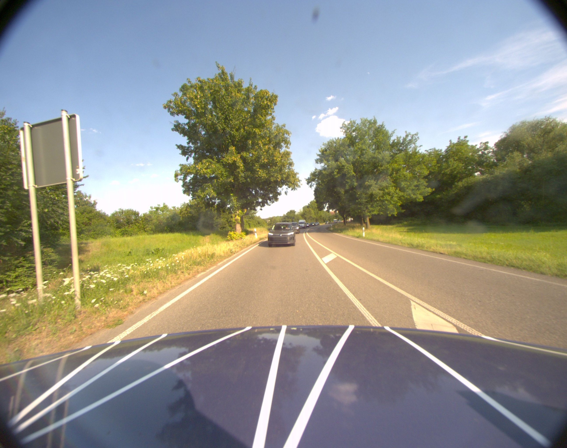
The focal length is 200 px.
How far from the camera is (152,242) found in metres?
14.6

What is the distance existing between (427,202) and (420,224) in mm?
12164

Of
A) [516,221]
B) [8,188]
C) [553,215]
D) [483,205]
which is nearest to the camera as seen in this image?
[8,188]

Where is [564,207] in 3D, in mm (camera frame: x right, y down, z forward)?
(31797, -2155, 22592)

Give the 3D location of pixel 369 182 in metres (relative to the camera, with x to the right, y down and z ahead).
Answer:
(10.81, -5.62, 25.45)

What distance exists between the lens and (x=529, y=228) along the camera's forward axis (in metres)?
22.0

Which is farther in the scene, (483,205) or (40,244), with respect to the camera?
(483,205)

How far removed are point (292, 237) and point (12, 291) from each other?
37.4 ft

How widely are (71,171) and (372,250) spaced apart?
1171 centimetres

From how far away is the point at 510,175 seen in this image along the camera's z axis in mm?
27041

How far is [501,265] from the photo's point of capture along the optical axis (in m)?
6.76

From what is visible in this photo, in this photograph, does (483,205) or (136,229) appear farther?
(483,205)

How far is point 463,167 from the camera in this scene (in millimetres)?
48844

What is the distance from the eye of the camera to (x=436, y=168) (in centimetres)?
4387

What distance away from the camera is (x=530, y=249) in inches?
455

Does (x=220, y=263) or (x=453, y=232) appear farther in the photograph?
(x=453, y=232)

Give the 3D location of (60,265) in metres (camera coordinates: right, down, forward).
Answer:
(-7.07, 1.23, 6.27)

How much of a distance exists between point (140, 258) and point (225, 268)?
222 inches

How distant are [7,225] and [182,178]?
12097 mm

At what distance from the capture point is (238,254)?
11.1 m

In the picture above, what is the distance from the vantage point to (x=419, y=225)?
1493 inches

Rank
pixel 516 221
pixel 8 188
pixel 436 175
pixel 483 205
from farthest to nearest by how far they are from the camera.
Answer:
pixel 436 175, pixel 483 205, pixel 516 221, pixel 8 188

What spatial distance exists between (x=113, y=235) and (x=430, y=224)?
50.3 m
